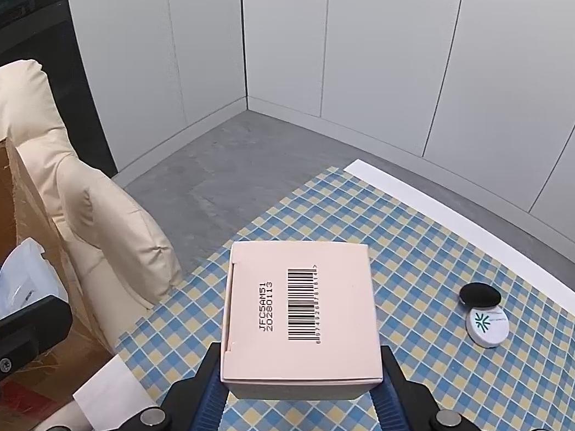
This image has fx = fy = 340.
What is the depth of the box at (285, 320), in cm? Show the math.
Real size ~ 4.9 cm
Opposite edges: (223, 320), (376, 320)
Size in pixels = 376 - 223 = 153 px
Distance from the camera = focal length * real size / size in pixels = 340 * 4.9 / 153 = 10.9 cm
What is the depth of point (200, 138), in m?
1.406
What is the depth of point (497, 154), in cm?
98.2
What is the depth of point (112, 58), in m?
0.851
